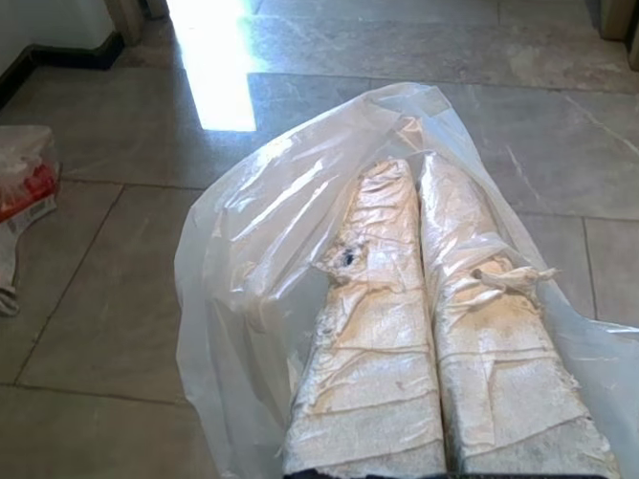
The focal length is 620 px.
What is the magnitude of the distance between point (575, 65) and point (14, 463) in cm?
127.1

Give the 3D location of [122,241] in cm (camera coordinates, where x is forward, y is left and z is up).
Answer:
(107.8, 33.4, -0.3)

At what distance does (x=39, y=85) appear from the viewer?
142.1cm

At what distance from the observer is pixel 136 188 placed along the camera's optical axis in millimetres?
1165

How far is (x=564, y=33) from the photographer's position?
1.408 metres

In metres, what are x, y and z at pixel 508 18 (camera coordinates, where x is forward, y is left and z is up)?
(1.472, -0.463, 0.544)

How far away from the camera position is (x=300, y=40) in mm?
1471

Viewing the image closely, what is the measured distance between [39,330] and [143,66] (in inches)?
28.13

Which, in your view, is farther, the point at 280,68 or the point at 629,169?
the point at 280,68

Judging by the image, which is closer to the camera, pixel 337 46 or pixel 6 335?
pixel 6 335

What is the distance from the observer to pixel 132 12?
1.471 m

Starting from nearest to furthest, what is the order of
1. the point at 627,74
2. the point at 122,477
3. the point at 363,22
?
the point at 122,477
the point at 627,74
the point at 363,22

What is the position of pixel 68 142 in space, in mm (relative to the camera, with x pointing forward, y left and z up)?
(1273, 505, 196)

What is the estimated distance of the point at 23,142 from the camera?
1.125m

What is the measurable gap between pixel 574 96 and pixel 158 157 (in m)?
0.856

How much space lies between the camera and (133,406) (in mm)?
872

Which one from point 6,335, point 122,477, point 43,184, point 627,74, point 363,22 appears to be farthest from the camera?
point 363,22

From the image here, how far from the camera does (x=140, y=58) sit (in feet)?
4.815

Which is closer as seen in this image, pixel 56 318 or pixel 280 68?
pixel 56 318

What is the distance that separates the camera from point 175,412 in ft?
2.820

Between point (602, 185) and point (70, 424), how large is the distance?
0.931 meters

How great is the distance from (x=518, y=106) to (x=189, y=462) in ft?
2.977

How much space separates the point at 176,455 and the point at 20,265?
46.1 centimetres
